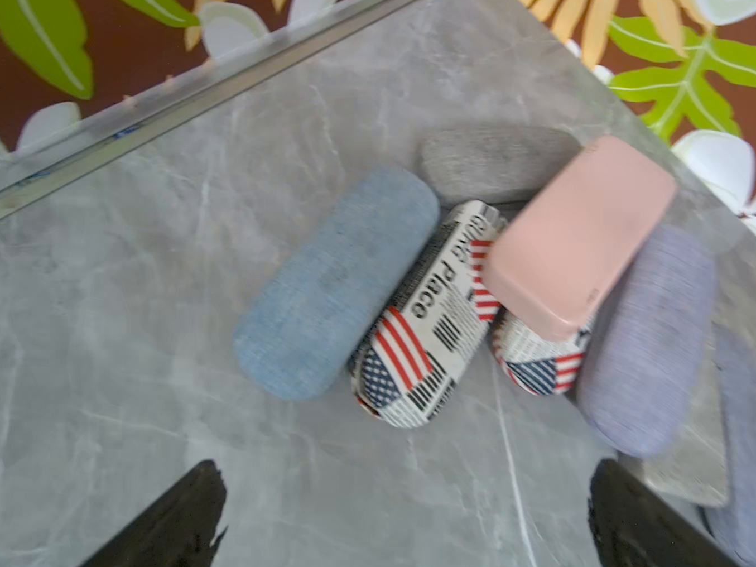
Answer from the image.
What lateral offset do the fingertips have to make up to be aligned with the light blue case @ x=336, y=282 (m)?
left by 0.039 meters
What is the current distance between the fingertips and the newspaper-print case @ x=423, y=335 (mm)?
approx. 128 millimeters
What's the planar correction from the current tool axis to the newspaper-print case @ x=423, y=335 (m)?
right by 0.011 meters and down by 0.044 meters
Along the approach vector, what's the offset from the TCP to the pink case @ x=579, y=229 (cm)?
approx. 16.6 centimeters
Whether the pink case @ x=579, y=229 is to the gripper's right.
yes
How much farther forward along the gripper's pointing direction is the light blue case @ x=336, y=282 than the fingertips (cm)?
approx. 12.5 centimeters
